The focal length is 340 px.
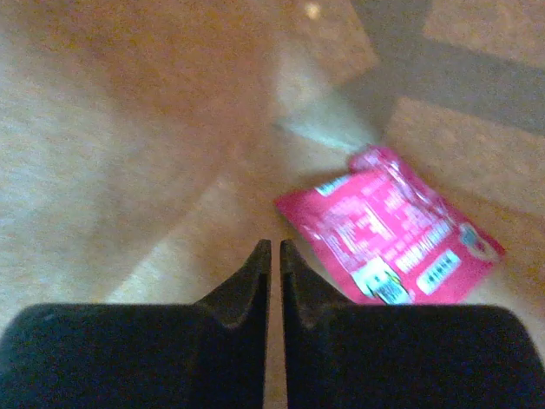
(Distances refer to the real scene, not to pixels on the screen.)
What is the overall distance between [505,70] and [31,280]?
381 mm

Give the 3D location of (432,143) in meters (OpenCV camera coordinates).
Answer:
(0.120, -0.046, 0.254)

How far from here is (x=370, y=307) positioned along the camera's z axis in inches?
1.33

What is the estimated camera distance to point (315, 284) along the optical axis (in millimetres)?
94

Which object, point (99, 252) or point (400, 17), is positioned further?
point (400, 17)

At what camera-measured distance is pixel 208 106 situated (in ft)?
0.767

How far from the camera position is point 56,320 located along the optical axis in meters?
0.034

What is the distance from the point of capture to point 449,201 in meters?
0.241

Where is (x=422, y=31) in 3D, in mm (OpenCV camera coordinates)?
(126, -145, 283)

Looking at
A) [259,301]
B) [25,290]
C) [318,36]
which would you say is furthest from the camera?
[318,36]

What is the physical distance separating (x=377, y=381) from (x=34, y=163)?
23.7 cm

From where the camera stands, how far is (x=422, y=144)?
252mm

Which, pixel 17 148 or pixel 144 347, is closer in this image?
pixel 144 347

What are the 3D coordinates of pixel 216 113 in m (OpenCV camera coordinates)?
(-0.038, -0.062, 0.233)

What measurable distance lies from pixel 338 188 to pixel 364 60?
11.4 centimetres

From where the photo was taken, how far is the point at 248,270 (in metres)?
0.105

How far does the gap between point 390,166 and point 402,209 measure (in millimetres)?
32

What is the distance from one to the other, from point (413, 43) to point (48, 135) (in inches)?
10.95

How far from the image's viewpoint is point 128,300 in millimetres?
192

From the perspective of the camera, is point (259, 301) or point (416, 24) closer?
point (259, 301)

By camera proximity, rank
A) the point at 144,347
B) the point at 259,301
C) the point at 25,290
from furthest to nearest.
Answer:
the point at 25,290 > the point at 259,301 > the point at 144,347

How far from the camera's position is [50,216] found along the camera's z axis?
199 mm

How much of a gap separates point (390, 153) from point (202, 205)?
0.136 metres
